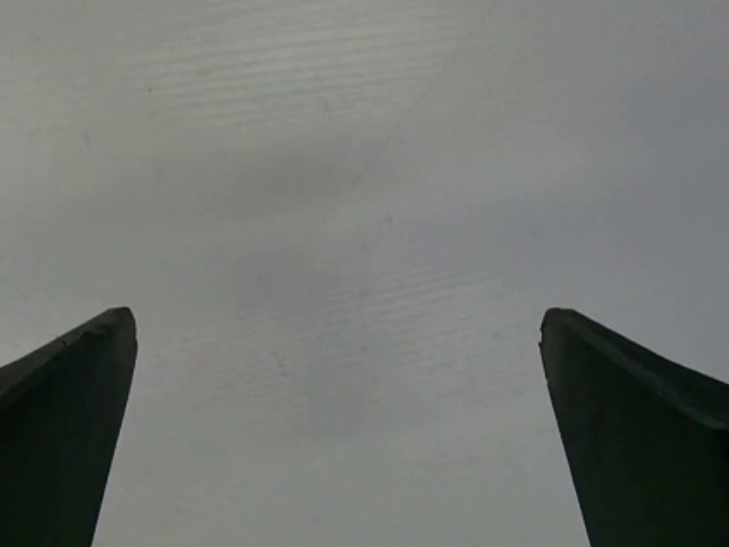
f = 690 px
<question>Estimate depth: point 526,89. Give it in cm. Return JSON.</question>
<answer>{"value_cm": 29.7}</answer>
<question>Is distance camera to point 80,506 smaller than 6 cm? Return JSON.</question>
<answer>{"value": false}</answer>
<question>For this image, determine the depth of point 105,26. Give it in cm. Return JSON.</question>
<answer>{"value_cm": 27.3}</answer>
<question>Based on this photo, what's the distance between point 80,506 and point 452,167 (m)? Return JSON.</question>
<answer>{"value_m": 0.220}</answer>
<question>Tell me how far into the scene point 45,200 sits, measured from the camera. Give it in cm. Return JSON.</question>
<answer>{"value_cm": 28.5}</answer>
